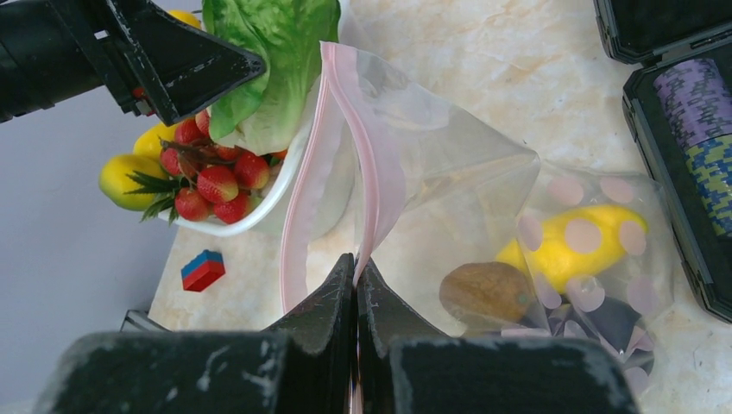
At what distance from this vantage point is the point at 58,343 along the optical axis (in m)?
0.618

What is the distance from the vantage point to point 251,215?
0.373 m

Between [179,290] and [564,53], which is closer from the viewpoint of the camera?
[564,53]

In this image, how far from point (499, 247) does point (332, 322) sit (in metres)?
0.339

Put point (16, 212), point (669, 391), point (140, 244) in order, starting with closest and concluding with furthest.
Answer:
1. point (669, 391)
2. point (16, 212)
3. point (140, 244)

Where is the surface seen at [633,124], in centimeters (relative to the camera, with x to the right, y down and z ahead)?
(23.6, -7.5, 32.6)

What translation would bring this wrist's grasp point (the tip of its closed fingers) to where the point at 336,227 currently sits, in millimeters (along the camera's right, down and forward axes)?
(-36, 3, 352)

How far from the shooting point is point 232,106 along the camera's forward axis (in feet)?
1.050

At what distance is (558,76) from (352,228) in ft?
0.969

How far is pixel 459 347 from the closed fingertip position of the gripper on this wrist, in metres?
0.117

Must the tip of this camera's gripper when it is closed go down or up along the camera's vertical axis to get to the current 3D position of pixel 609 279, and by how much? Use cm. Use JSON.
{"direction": "down", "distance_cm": 3.3}

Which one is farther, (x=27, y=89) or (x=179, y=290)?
(x=179, y=290)

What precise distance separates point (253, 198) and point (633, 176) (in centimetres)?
37.0

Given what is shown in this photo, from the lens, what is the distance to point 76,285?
62.8cm

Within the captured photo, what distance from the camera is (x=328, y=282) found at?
111 mm

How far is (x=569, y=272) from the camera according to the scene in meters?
0.290

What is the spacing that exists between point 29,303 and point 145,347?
0.760m

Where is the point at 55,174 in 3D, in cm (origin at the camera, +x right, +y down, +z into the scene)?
(-49.2, -5.5, 58.4)

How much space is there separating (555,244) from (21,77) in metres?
0.377

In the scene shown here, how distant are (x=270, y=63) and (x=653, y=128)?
336 mm

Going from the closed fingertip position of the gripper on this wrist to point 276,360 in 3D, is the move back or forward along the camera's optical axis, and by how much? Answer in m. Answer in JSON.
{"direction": "back", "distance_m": 0.117}

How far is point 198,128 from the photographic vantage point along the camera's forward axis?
42.7 centimetres

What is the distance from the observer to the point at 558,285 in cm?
29.3

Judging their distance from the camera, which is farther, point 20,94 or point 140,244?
point 140,244

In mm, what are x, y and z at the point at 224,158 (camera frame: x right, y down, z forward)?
(-152, -55, 401)

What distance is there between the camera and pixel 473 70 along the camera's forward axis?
0.461 meters

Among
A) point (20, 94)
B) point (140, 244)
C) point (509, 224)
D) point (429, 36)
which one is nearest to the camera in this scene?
point (20, 94)
